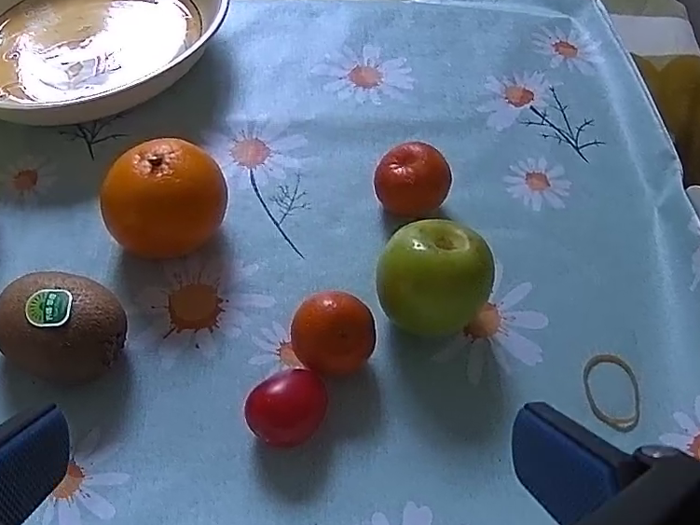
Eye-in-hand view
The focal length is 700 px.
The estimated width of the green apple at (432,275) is 5.1 cm.
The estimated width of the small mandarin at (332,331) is 3.6 cm.
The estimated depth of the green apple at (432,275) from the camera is 28.4 cm.
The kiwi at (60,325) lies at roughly 27.8 cm from the camera.
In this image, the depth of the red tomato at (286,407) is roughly 27.2 cm.
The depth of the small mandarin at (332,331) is 28.5 cm.
